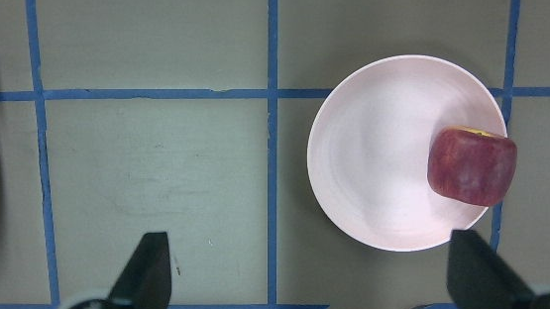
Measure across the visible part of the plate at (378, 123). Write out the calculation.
True size: about 19.4 cm
Opposite edges: (378, 248), (427, 57)
Size in the image = sqrt((427 - 378)^2 + (248 - 57)^2) = 197 px
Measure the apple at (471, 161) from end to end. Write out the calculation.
True size: about 6.6 cm
Opposite edges: (462, 201), (479, 130)
Size in the image = sqrt((479 - 462)^2 + (201 - 130)^2) = 73 px
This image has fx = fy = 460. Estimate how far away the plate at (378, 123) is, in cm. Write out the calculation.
Depth = focal length * true size / size in the image = 460 * 19.4 / 197 = 45.3 cm
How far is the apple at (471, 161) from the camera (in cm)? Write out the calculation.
Depth = focal length * true size / size in the image = 460 * 6.6 / 73 = 41.6 cm
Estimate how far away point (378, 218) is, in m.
0.481
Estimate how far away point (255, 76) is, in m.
0.466
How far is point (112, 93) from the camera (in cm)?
46.9
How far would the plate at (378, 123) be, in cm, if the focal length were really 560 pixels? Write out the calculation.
Depth = focal length * true size / size in the image = 560 * 19.4 / 197 = 55.1 cm
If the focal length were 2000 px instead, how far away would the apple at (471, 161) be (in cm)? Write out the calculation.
Depth = focal length * true size / size in the image = 2000 * 6.6 / 73 = 180.8 cm
